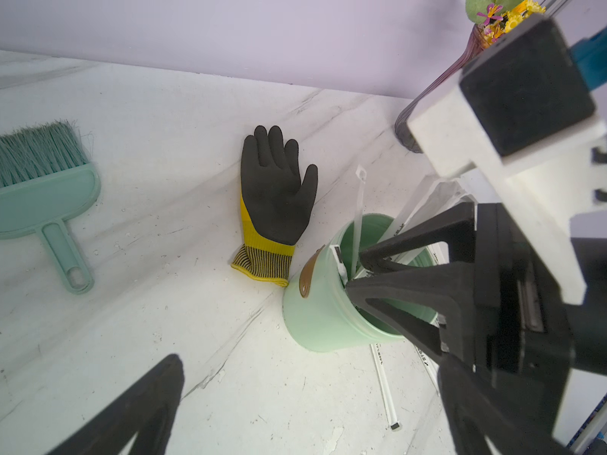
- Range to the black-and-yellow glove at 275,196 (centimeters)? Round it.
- 37 cm.
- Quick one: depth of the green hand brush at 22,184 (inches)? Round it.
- 11 in.
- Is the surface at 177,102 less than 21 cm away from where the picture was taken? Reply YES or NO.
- NO.
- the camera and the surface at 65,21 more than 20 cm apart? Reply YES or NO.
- YES.
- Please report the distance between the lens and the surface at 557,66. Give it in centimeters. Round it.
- 7 cm.
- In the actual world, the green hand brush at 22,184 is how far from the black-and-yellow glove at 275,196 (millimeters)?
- 271 mm.
